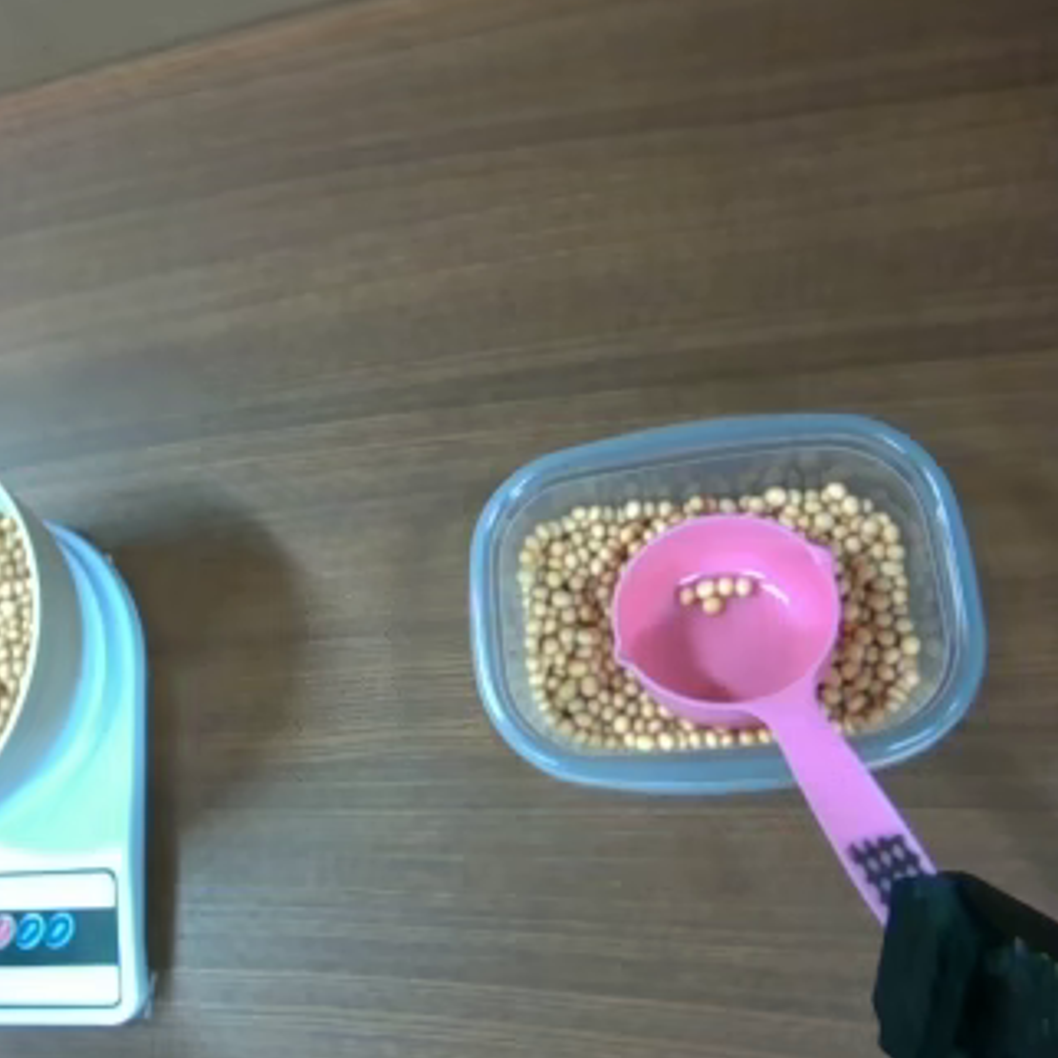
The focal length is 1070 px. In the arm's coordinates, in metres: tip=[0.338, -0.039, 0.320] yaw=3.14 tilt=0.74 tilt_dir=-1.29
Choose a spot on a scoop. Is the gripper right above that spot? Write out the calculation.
Scoop: at (727, 665)
Where the gripper would land: (619, 858)
Gap right in the image ≈ 0.043 m
Gap up in the image ≈ 0.067 m
Image right, in the arm's axes = (cos(yaw), sin(yaw)) = (cos(3.14), sin(3.14)) = (-1.000, 0.002)
Image up, in the arm's axes = (-sin(yaw), cos(yaw)) = (-0.002, -1.000)
Move = gap right · image right + gap up · image up = 0.043 · (-1.000, 0.002) + 0.067 · (-0.002, -1.000) = (-0.043, -0.067) m
Goal = tip + move = (0.338, -0.039) + (-0.043, -0.067) = (0.295, -0.106) m
Distance to move = √((-0.043)² + (-0.067)²) = 0.080 m
Lined up (within 0.02 m)? 0.080 ≥ 0.02, so no
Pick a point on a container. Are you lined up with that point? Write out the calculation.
Container: at (727, 455)
Where the gripper would land: (619, 858)
Gap right in the image ≈ 0.048 m
Gap up in the image ≈ 0.135 m
Image right, in the arm's axes = (cos(yaw), sin(yaw)) = (cos(3.14), sin(3.14)) = (-1.000, 0.002)
Image up, in the arm's axes = (-sin(yaw), cos(yaw)) = (-0.002, -1.000)
Move = gap right · image right + gap up · image up = 0.048 · (-1.000, 0.002) + 0.135 · (-0.002, -1.000) = (-0.048, -0.135) m
Goal = tip + move = (0.338, -0.039) + (-0.048, -0.135) = (0.290, -0.174) m
Distance to move = √((-0.048)² + (-0.135)²) = 0.143 m
Lined up (within 0.02 m)? 0.143 ≥ 0.02, so no
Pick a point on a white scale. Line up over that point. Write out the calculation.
White scale: at (11, 892)
Where the gripper would land: (619, 858)
Gap right in the image ≈ -0.252 m
Gap up in the image ≈ -0.015 m
Image right, in the arm's axes = (cos(yaw), sin(yaw)) = (cos(3.14), sin(3.14)) = (-1.000, 0.002)
Image up, in the arm's axes = (-sin(yaw), cos(yaw)) = (-0.002, -1.000)
Move = gap right · image right + gap up · image up = -0.252 · (-1.000, 0.002) + (-0.015) · (-0.002, -1.000) = (0.252, 0.014) m
Goal = tip + move = (0.338, -0.039) + (0.252, 0.014) = (0.590, -0.025) m
Distance to move = √(0.252² + 0.014²) = 0.252 m
Lined up before the move (within 0.02 m)? 0.252 ≥ 0.02, so no
